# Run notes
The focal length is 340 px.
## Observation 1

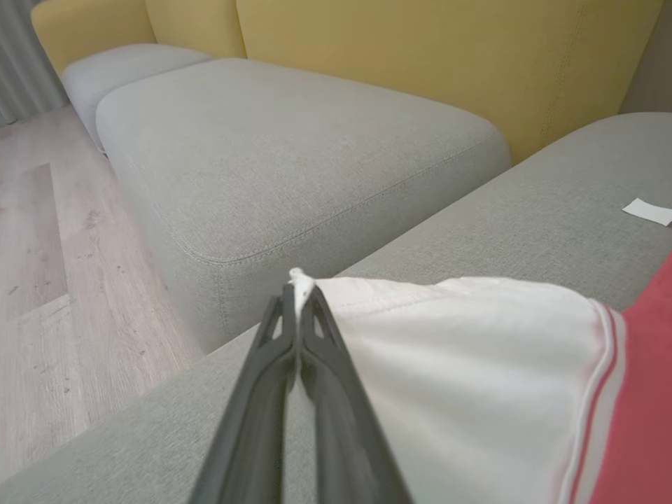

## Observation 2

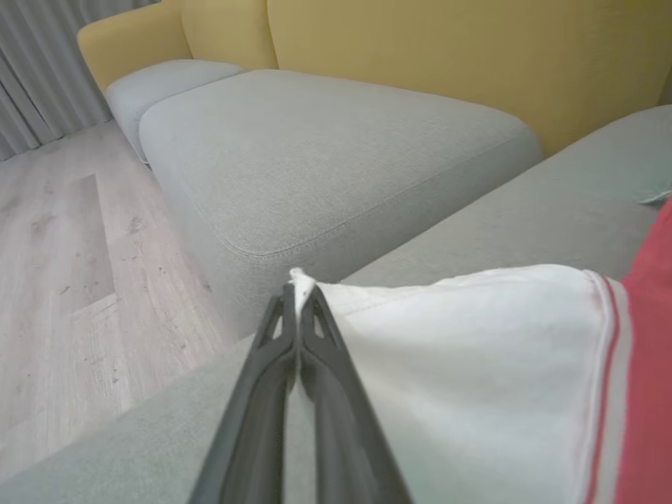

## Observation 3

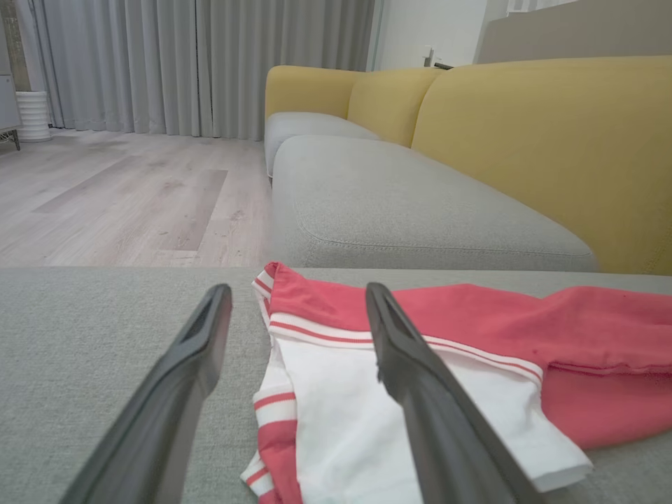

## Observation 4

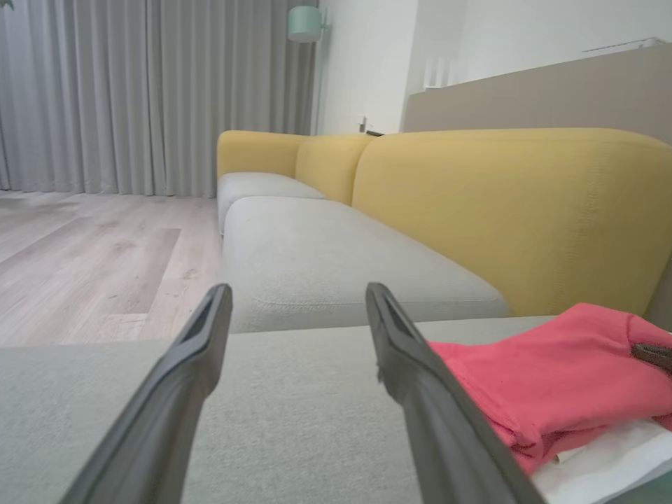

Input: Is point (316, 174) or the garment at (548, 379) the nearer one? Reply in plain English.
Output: The garment at (548, 379) is closest.
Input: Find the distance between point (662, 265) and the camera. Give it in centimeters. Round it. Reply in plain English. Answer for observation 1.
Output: It's about 25 cm away.
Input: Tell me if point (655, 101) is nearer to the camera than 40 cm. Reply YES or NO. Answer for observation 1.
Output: NO.
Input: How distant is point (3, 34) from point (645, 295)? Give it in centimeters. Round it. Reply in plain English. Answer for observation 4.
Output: Somewhere around 429 cm.
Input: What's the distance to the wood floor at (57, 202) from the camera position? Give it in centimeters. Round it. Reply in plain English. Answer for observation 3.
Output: Close to 136 cm.
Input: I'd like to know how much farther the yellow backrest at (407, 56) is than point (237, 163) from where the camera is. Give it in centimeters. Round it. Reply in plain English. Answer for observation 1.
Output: Something like 25 cm.
